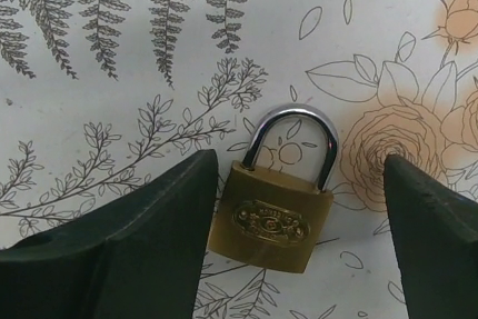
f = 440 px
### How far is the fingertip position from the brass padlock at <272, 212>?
Something like 19 mm.

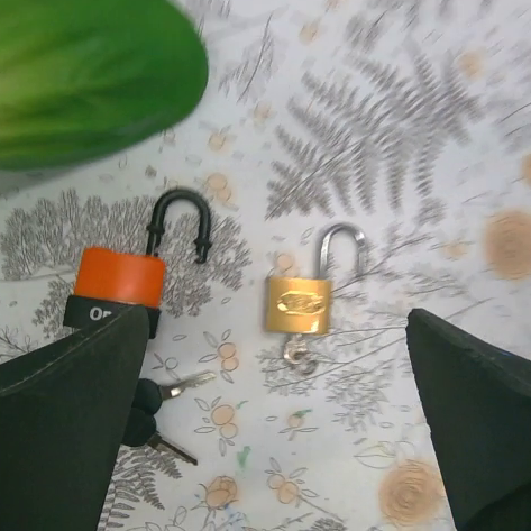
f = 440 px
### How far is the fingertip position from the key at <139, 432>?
Something like 132 mm.

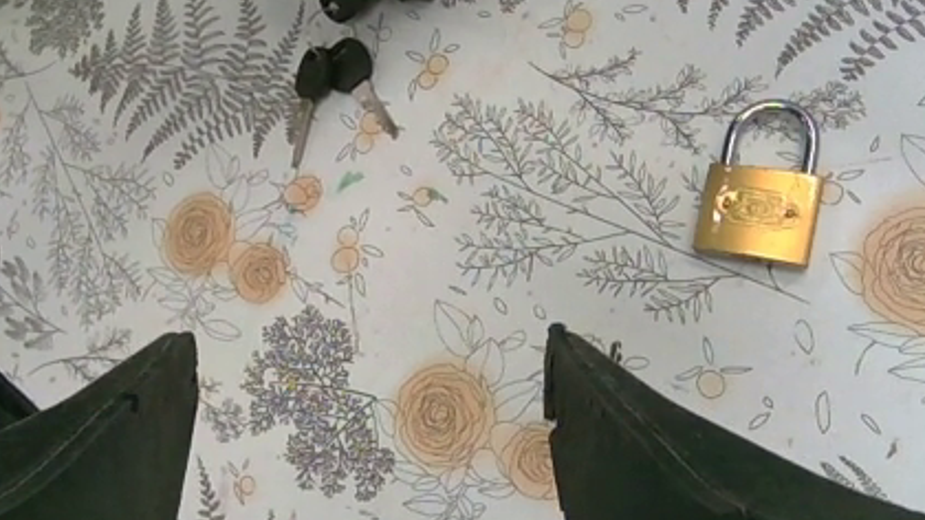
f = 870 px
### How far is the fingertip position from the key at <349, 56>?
Something like 255 mm.

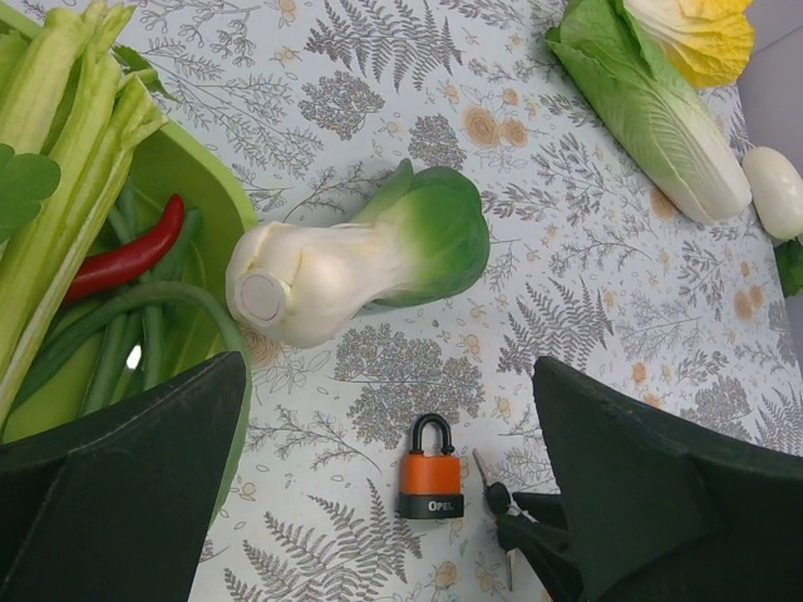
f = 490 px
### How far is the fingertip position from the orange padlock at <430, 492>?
Something like 220 mm.

